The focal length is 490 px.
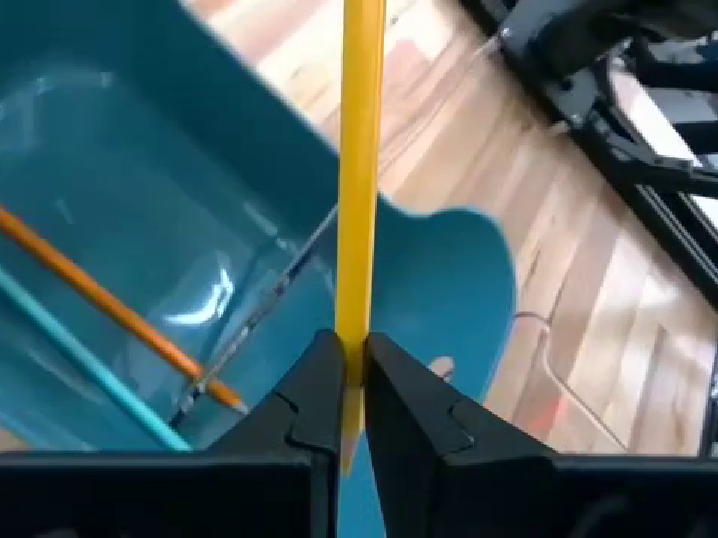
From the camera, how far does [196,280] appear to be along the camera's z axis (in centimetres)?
28.0

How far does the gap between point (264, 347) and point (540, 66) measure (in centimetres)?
40.3

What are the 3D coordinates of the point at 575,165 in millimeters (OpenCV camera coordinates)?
(222, -108, 523)

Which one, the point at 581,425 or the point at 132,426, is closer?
the point at 132,426

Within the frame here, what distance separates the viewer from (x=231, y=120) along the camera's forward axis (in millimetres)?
279

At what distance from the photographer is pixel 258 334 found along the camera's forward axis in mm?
292

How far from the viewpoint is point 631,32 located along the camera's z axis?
45.2cm

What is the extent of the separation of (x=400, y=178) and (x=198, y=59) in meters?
0.180

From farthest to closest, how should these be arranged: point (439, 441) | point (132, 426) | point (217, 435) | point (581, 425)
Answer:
point (581, 425), point (217, 435), point (132, 426), point (439, 441)

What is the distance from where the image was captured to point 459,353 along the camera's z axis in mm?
240

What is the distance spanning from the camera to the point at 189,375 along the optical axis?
262 millimetres

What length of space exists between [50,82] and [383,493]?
0.291m

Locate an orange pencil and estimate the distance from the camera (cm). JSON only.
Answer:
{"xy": [90, 292], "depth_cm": 24.4}

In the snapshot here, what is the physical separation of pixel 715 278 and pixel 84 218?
0.639 m

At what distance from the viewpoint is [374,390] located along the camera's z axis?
0.289 ft

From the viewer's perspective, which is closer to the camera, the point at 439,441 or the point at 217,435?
the point at 439,441

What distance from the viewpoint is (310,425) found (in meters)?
0.065

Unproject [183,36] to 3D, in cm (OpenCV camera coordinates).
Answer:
(-9.4, -12.4, 25.0)
